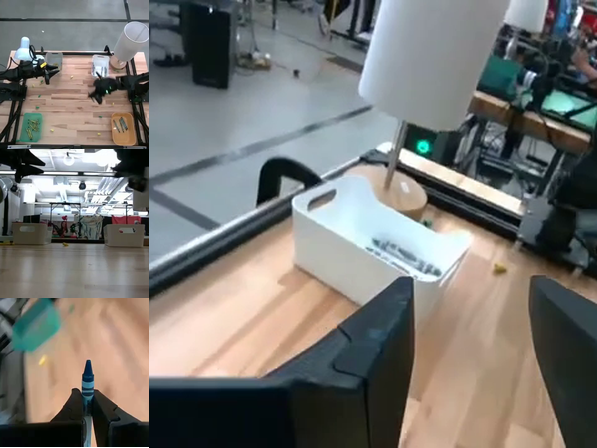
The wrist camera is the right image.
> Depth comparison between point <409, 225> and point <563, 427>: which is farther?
Point <409, 225>.
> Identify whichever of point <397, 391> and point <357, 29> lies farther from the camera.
Point <357, 29>.
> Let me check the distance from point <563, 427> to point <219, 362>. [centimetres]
36.4 cm.
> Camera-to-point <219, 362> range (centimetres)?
38.7 cm.
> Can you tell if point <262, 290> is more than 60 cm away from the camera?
No.
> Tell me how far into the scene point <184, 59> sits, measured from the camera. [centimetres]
367.6 cm.
